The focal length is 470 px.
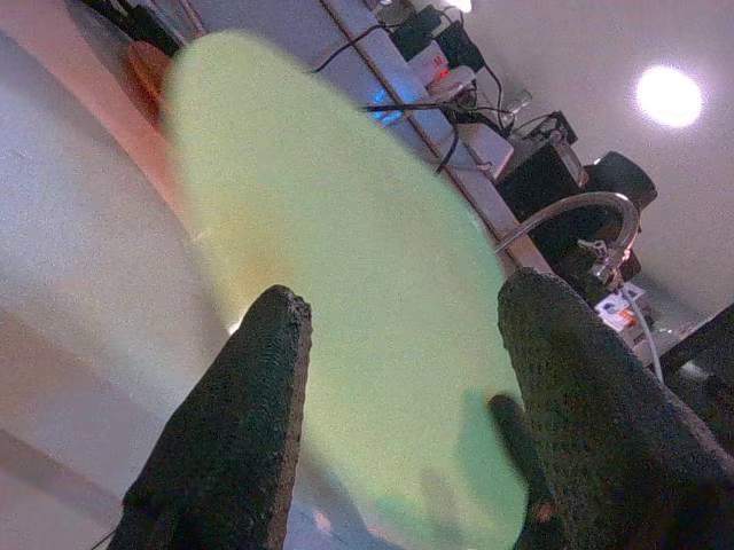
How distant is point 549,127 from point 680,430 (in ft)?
2.93

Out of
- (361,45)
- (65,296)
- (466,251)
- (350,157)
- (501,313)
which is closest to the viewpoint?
(501,313)

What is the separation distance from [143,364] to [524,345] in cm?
14.2

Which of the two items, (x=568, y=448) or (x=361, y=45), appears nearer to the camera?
(x=568, y=448)

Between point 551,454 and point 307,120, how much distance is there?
0.582ft

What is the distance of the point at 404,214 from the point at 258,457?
0.20m

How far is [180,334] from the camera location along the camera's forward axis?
0.20 metres

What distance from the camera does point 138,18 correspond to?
19.94 inches

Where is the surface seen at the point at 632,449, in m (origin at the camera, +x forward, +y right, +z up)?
(0.060, 0.034, -0.022)

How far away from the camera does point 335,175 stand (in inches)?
8.42

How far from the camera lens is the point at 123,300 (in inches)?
7.28

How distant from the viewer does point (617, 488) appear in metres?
0.06

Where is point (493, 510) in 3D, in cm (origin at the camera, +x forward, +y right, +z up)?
(17.5, 4.7, -8.8)

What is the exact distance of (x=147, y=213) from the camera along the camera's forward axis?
0.817ft

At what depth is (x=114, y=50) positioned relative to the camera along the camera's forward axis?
15.77 inches

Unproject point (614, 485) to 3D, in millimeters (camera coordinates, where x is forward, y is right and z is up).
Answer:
(62, 33, -28)

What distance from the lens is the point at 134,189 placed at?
259 millimetres

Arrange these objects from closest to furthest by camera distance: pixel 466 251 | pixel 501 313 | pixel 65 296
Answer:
pixel 501 313
pixel 65 296
pixel 466 251

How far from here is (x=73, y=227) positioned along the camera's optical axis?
192 mm

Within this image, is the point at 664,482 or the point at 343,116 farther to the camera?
the point at 343,116

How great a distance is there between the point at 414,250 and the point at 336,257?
0.227 feet

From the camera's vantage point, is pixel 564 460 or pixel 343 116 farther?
pixel 343 116

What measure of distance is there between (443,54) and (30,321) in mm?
660
